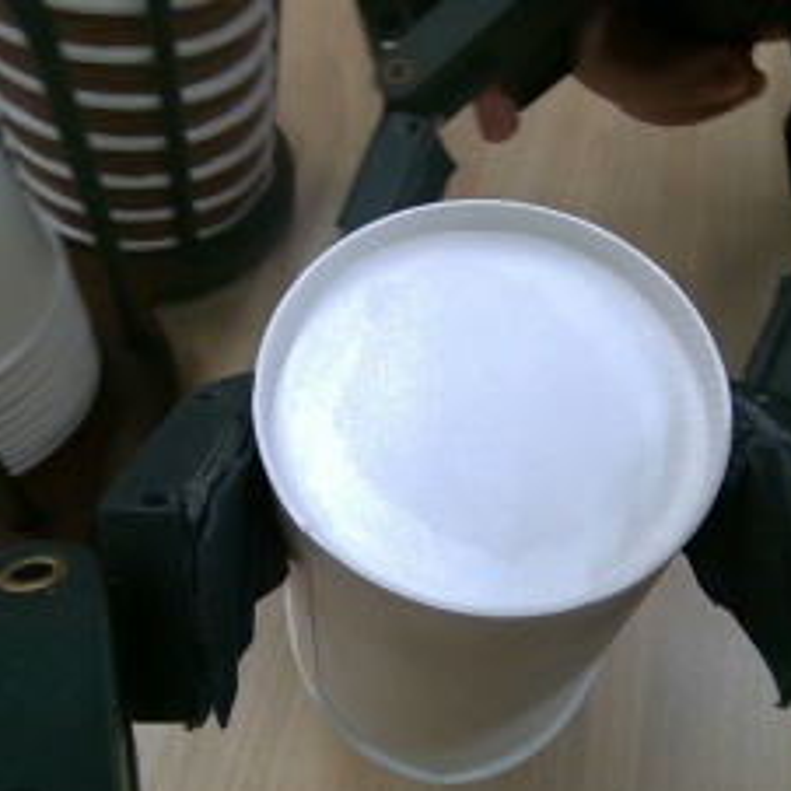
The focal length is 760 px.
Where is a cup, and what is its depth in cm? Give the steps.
Pixel: (495, 404)
Endpoints: (263, 346), (641, 593)
Size in pixels = sqrt((641 - 263)^2 + (593 - 346)^2) = 452 px
Real size: about 4.6 cm
Depth = focal length * real size / size in pixels = 760 * 4.6 / 452 = 7.7 cm
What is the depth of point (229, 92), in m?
0.219
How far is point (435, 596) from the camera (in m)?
0.069
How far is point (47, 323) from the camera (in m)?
0.188
